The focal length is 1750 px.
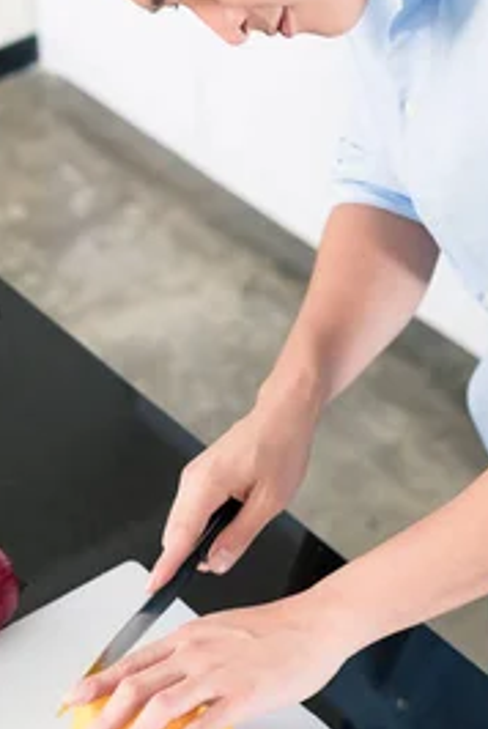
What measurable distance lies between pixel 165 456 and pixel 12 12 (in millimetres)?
2465

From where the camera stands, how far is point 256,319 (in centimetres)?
330

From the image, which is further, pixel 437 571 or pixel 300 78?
pixel 300 78

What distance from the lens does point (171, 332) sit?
10.7ft

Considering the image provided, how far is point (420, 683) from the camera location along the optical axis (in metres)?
1.39

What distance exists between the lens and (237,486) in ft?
4.87

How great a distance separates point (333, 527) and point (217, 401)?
360 millimetres

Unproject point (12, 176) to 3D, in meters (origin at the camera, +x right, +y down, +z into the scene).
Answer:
(-0.48, -0.39, 3.66)

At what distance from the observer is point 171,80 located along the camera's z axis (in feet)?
11.1

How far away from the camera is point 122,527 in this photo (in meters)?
1.55

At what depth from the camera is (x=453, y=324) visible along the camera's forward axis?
304cm

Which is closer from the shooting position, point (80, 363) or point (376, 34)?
point (376, 34)

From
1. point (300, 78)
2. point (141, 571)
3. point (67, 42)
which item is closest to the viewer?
point (141, 571)

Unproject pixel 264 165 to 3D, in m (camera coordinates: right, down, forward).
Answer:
(0.04, -0.37, 3.24)

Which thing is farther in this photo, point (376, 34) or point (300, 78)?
point (300, 78)

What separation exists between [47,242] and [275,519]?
80.1 inches

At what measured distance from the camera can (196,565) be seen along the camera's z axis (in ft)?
4.75

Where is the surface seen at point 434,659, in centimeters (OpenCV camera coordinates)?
(15, 24, 141)

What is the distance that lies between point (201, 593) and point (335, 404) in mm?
1688

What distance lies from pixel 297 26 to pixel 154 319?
6.54ft

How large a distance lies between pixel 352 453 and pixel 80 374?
4.58 ft

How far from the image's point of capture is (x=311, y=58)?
294 centimetres

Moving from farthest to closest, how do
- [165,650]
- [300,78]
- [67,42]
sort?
1. [67,42]
2. [300,78]
3. [165,650]
